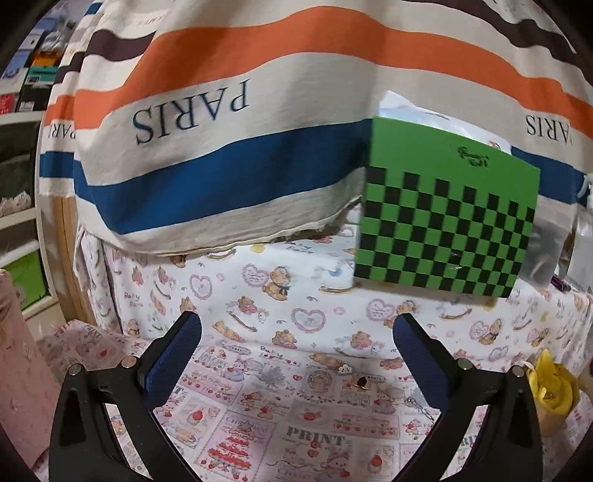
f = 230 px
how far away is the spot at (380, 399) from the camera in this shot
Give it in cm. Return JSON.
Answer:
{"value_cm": 20}
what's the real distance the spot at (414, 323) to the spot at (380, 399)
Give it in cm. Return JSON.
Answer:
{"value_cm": 18}
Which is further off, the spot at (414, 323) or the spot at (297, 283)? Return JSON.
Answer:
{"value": "spot at (297, 283)"}
